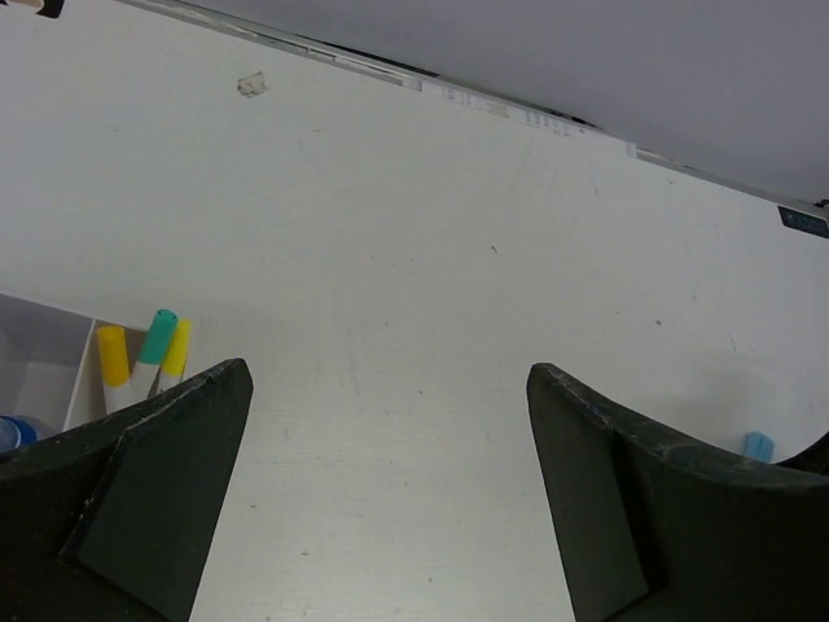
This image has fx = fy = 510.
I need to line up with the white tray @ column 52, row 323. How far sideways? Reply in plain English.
The side-to-side move that centers the gripper on the white tray @ column 52, row 323 is 18.0 cm left.

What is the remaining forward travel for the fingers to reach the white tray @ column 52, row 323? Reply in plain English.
Along where the gripper points, the separation between its tips and the white tray @ column 52, row 323 is 8.1 cm.

